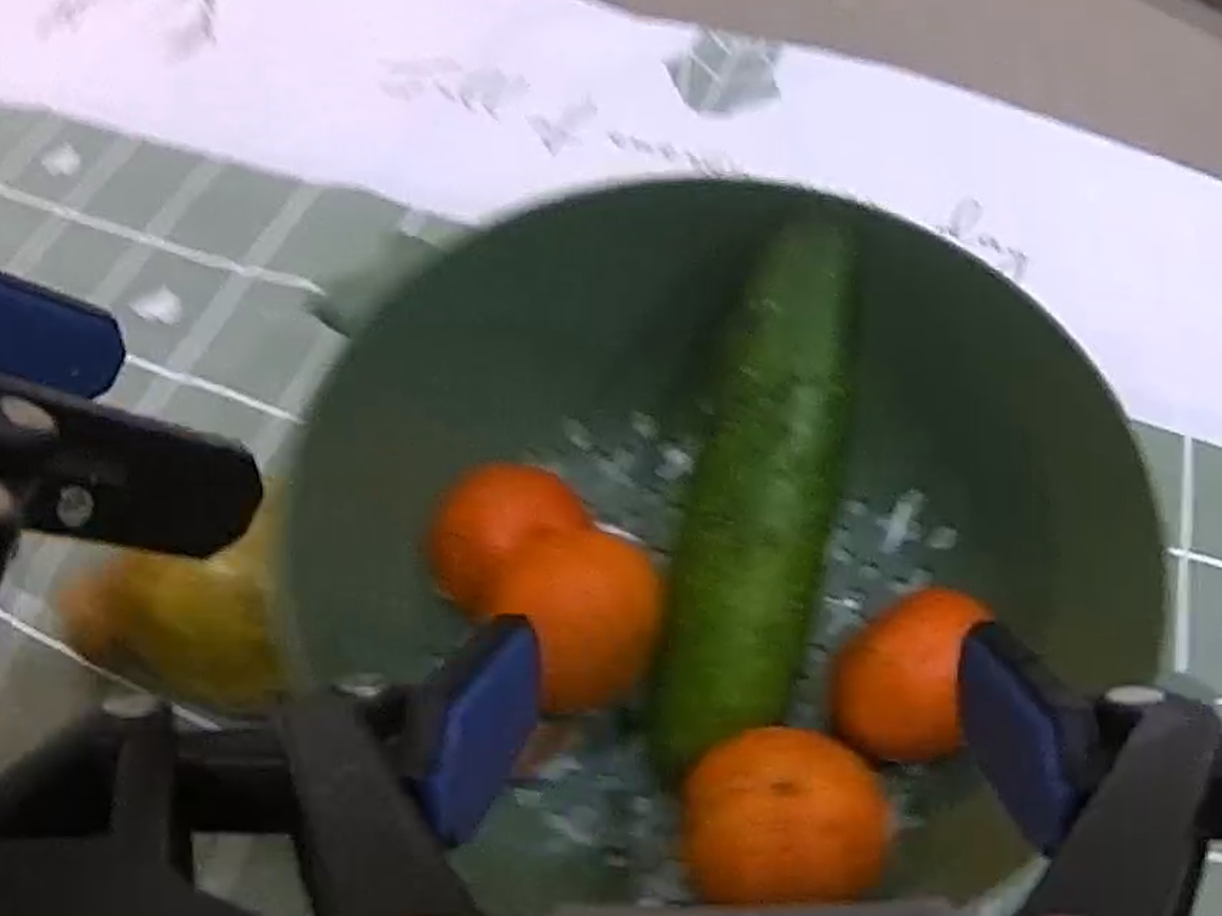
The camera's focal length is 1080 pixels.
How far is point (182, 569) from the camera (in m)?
0.22
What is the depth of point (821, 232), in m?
0.28
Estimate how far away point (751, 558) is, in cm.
25.0
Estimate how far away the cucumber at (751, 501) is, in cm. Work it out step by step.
Real span ≈ 3.5 cm
Endpoints: (689, 487), (832, 519)
Span in the image = sqrt((832 - 689)^2 + (519 - 487)^2) = 147 px
Distance from the camera = focal length * real span / span in the image = 1080 * 3.5 / 147 = 25.7 cm
